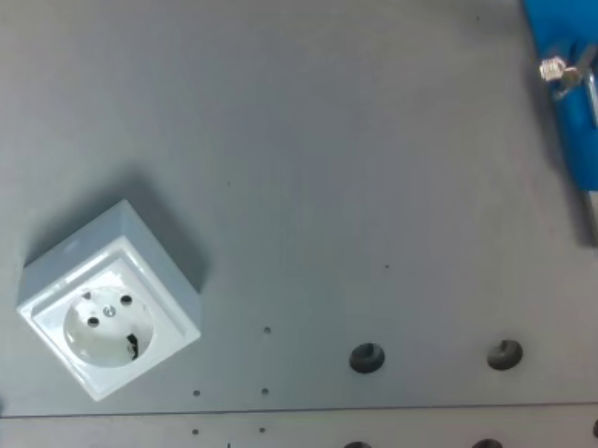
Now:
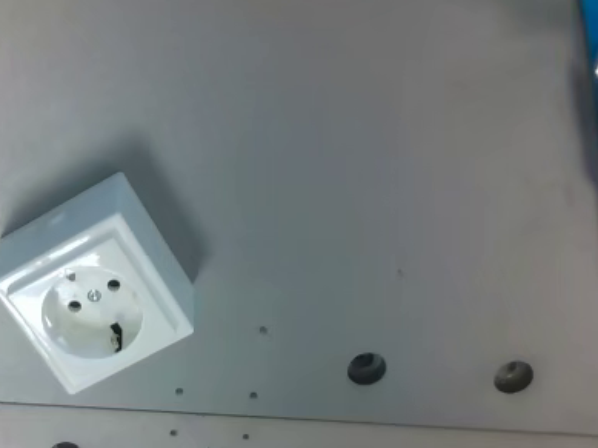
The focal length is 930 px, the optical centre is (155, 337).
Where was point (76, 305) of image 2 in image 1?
[94, 321]
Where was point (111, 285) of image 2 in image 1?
[124, 300]
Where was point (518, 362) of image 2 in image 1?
[508, 341]
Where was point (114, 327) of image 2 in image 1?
[130, 337]
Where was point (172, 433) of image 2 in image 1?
[195, 432]
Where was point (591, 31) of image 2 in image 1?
[538, 36]
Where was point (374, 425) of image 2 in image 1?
[380, 410]
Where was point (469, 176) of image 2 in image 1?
[441, 174]
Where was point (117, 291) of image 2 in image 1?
[130, 305]
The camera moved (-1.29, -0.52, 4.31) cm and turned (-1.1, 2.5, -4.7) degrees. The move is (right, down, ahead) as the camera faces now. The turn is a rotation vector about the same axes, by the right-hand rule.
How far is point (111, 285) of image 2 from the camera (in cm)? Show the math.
In image 1: (124, 300)
Lens distortion: small
Corrected for the turn = (124, 300) rotated by (1.1, -2.5, 4.7) degrees = (87, 278)
Parallax in x = 87 - 111 = -24 px
Pixels from centre = 87 - 155 = -68 px
Depth = (focal length * move right - pixels from centre * move ahead) / parallax = (930 * (-1.29) - (-68) * 4.31) / (-24) = (-1199.7 - (-293.08)) / (-24) = -906.62 / (-24) = 37.8 cm
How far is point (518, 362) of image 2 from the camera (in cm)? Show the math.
In image 1: (508, 341)
Lens distortion: small
Corrected for the turn = (508, 341) rotated by (1.1, -2.5, 4.7) degrees = (462, 350)
Parallax in x = 462 - 518 = -56 px
Pixels from centre = 462 - 155 = 307 px
Depth = (focal length * move right - pixels from centre * move ahead) / parallax = (930 * (-1.29) - 307 * 4.31) / (-56) = (-1199.7 - 1323.17) / (-56) = -2522.87 / (-56) = 45.1 cm
